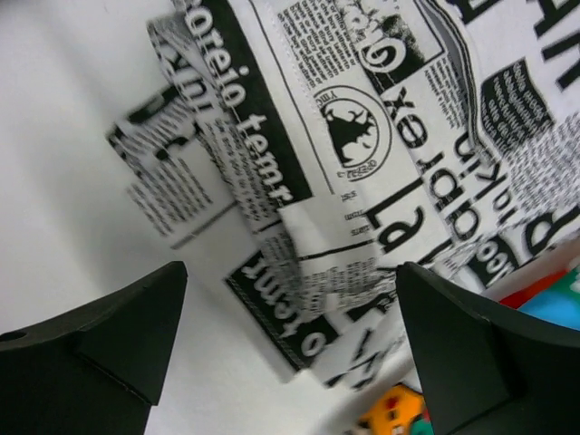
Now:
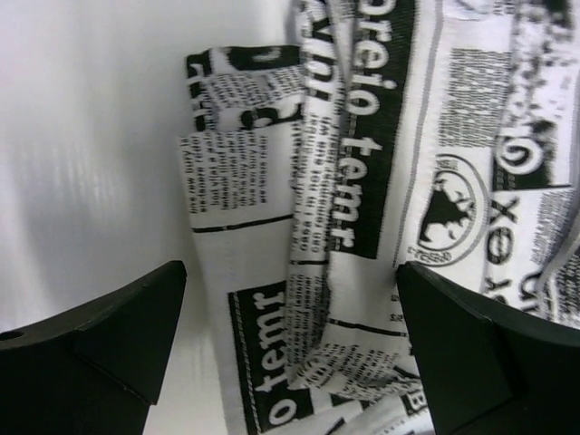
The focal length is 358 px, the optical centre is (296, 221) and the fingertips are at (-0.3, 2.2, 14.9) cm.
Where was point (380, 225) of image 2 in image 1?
[301, 170]
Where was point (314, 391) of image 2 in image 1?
[331, 318]
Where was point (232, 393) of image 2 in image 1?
[269, 349]
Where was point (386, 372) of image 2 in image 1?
[371, 275]
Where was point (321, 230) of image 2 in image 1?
[263, 199]
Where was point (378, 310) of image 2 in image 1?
[338, 232]
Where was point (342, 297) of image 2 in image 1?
[302, 237]
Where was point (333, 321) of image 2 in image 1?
[303, 257]
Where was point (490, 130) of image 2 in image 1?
[346, 51]
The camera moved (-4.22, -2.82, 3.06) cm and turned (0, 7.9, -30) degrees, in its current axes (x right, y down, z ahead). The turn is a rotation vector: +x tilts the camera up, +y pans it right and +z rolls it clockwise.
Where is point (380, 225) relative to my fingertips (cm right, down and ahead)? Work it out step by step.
Match in image 1: (301, 170)
Lens distortion: small
Corrected for the turn = (301, 170) rotated by (0, -7.9, 30) degrees = (279, 167)
Disparity in x = 279 - 380 = -101 px
Pixels from centre = 279 - 296 = -17 px
Depth = (focal length * move right - pixels from centre * move ahead) / disparity = (358 * (-4.22) - (-17) * 3.06) / (-101) = (-1510.76 - (-52.02)) / (-101) = -1458.74 / (-101) = 14.4 cm
Right of the camera = (x - centre x) * depth / focal length = (380 - 296) * 14.4 / 358 = 3.4 cm
Down from the camera = (y - centre y) * depth / focal length = (225 - 221) * 14.4 / 358 = 0.2 cm
Offset = (right, down, depth) - fingertips = (3.4, 0.2, 14.4) - (-0.3, 2.2, 14.9) = (3.7, -2.0, -0.5) cm
Between the fingers? maybe
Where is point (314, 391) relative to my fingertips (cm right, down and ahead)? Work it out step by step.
Match in image 1: (331, 318)
Lens distortion: small
Corrected for the turn = (331, 318) rotated by (0, -7.9, 30) degrees = (230, 310)
Disparity in x = 230 - 314 = -84 px
Pixels from centre = 230 - 296 = -66 px
Depth = (focal length * move right - pixels from centre * move ahead) / disparity = (358 * (-4.22) - (-66) * 3.06) / (-84) = (-1510.76 - (-201.96)) / (-84) = -1308.8 / (-84) = 15.6 cm
Right of the camera = (x - centre x) * depth / focal length = (314 - 296) * 15.6 / 358 = 0.8 cm
Down from the camera = (y - centre y) * depth / focal length = (391 - 221) * 15.6 / 358 = 7.4 cm
Offset = (right, down, depth) - fingertips = (0.8, 7.4, 15.6) - (-0.3, 2.2, 14.9) = (1.1, 5.2, 0.7) cm
Between the fingers? no
